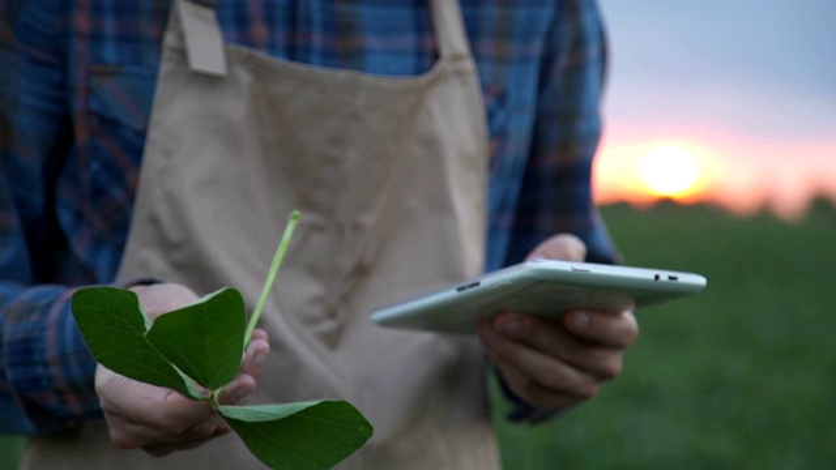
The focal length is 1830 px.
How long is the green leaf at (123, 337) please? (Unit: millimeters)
Roughly 79 mm.
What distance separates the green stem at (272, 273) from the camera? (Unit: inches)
Its depth is about 40.2 in.
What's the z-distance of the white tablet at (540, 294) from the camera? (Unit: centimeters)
Somewhere near 115.2 cm.
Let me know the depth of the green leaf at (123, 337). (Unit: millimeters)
The depth is 906 mm.
